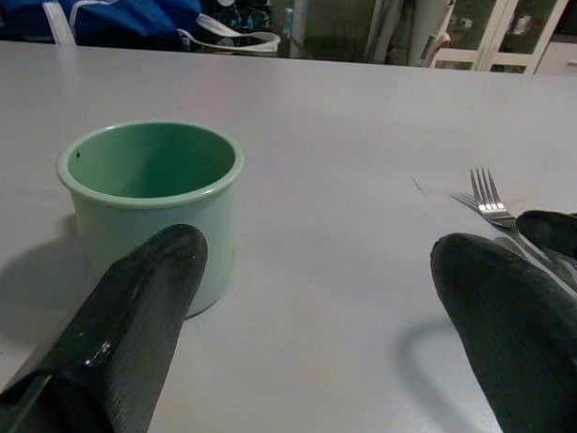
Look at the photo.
[request] distance camera the spot at pixel <474, 302>
[reply] About 83 mm
[request] depth from camera for the spot at pixel <312, 230>
[reply] About 282 mm
[request] Is the spot at pixel <224, 328> less than 100 mm from the camera?
[reply] No
[request] What distance is there between the spot at pixel <33, 237> and the spot at pixel <474, 302>?
[reply] About 259 mm
